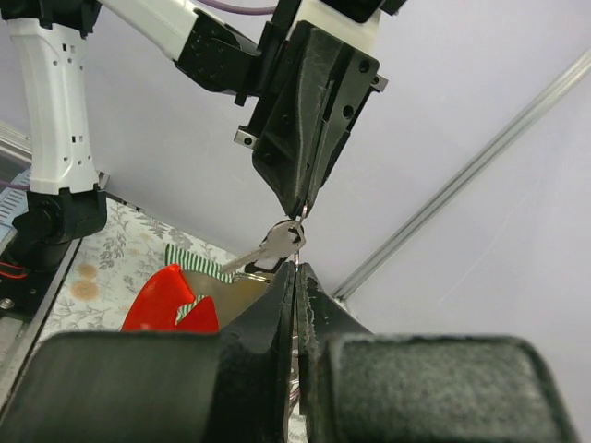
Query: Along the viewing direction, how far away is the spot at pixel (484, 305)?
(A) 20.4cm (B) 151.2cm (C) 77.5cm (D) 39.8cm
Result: (C) 77.5cm
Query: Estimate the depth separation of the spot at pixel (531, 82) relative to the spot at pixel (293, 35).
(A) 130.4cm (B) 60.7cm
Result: (B) 60.7cm
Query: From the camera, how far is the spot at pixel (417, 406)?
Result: 3.0cm
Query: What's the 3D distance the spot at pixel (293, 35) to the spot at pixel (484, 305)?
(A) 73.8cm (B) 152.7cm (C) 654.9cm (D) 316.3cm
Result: (A) 73.8cm
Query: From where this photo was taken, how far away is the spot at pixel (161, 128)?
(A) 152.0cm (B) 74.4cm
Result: (B) 74.4cm
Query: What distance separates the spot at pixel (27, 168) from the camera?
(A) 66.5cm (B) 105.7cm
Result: (A) 66.5cm
